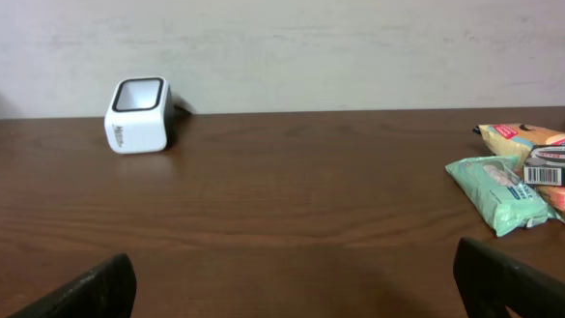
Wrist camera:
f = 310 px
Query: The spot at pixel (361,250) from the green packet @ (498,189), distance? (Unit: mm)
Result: I get 168 millimeters.
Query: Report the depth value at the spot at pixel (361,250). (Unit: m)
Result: That's 0.311 meters.
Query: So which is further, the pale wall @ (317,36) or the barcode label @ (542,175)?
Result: I think the pale wall.
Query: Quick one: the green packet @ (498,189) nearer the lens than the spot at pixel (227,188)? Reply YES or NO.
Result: YES.
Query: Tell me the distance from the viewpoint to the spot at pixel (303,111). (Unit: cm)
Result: Estimated at 61.3 centimeters.
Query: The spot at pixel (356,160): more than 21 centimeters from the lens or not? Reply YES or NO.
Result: YES.
